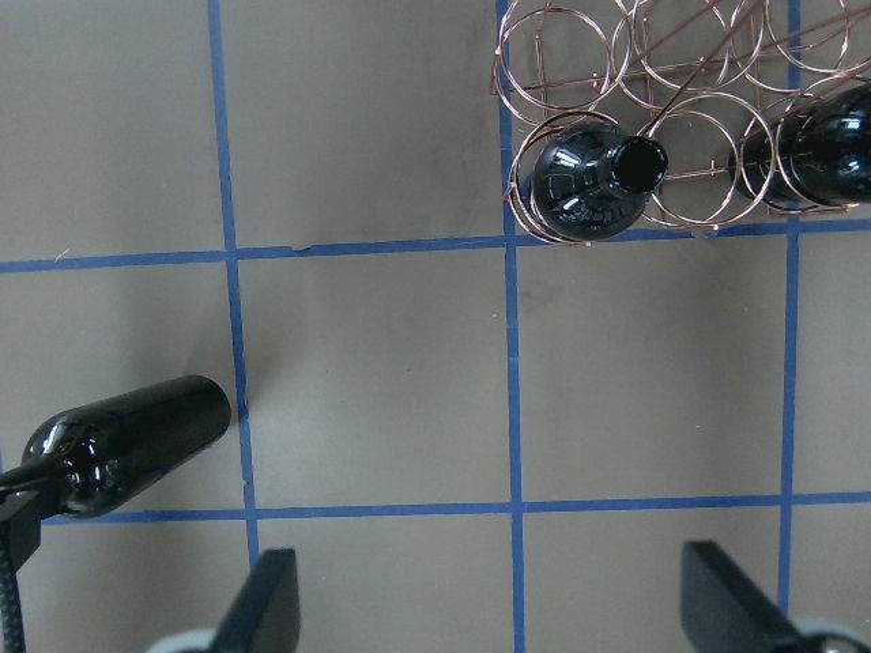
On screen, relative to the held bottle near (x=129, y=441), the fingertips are lower.
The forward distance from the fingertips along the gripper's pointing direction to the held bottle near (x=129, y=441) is 25.3 cm.
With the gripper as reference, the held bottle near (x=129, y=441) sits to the left.
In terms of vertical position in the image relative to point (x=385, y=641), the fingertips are further up.
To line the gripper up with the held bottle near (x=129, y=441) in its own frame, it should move 21.6 cm left and 4.1 cm down.
